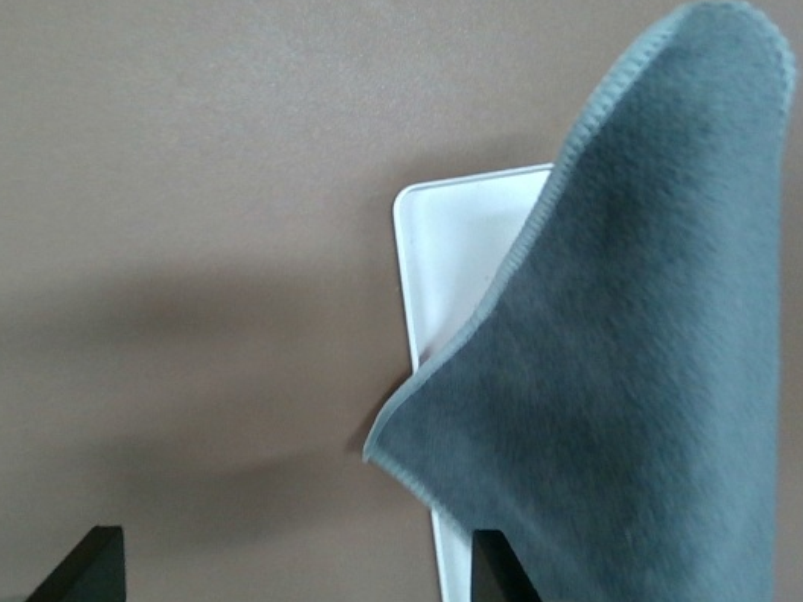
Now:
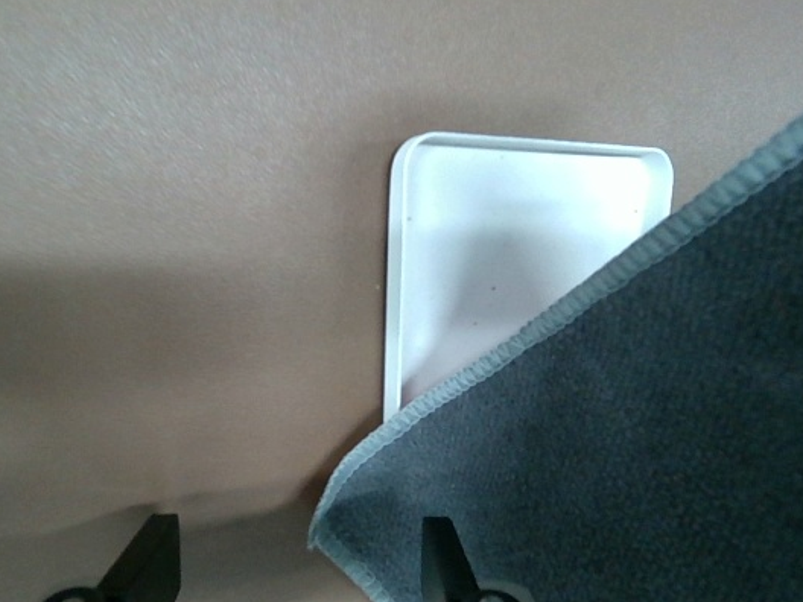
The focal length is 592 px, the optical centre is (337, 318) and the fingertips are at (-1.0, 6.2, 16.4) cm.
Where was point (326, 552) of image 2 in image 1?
[376, 462]
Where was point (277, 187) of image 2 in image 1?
[319, 235]
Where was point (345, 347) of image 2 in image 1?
[380, 330]
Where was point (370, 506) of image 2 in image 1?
[405, 430]
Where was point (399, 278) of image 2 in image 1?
[410, 282]
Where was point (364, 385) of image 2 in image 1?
[396, 352]
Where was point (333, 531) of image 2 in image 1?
[382, 450]
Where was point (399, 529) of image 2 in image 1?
[427, 444]
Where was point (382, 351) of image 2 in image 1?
[405, 330]
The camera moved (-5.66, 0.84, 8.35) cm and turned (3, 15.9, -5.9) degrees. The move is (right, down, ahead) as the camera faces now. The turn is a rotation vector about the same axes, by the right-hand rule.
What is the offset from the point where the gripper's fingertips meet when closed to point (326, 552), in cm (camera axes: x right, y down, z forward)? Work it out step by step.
In image 1: (376, 462)
Lens distortion: small
Corrected for the turn = (376, 462) rotated by (-3, -15.9, 5.9) degrees = (192, 494)
Shift in x = 192 - 326 = -134 px
Pixels from centre = 192 - 337 = -145 px
Depth = (focal length · move right - pixels from centre · move ahead) / shift = (592 · (-5.66) - (-145) · 8.35) / (-134) = (-3350.72 - (-1210.75)) / (-134) = -2139.97 / (-134) = 16.0 cm
Right of the camera = (x - centre x) · depth / focal length = (326 - 337) · 16.0 / 592 = -0.3 cm
Down from the camera = (y - centre y) · depth / focal length = (552 - 318) · 16.0 / 592 = 6.3 cm
From the fingertips = (right, down, depth) - fingertips = (-0.3, 6.3, 16.0) - (-1.0, 6.2, 16.4) = (0.7, 0.1, -0.4) cm
Is that point where the fingertips would close? yes
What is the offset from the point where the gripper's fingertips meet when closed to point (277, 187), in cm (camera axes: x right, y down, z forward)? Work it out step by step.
In image 1: (319, 235)
Lens distortion: small
Corrected for the turn = (319, 235) rotated by (-3, -15.9, 5.9) degrees = (157, 253)
Shift in x = 157 - 277 = -120 px
Pixels from centre = 157 - 337 = -180 px
Depth = (focal length · move right - pixels from centre · move ahead) / shift = (592 · (-5.66) - (-180) · 8.35) / (-120) = (-3350.72 - (-1503)) / (-120) = -1847.72 / (-120) = 15.4 cm
Right of the camera = (x - centre x) · depth / focal length = (277 - 337) · 15.4 / 592 = -1.6 cm
Down from the camera = (y - centre y) · depth / focal length = (187 - 318) · 15.4 / 592 = -3.4 cm
From the fingertips = (right, down, depth) - fingertips = (-1.6, -3.4, 15.4) - (-1.0, 6.2, 16.4) = (-0.6, -9.6, -1.0) cm
Is that point where the fingertips would close? no
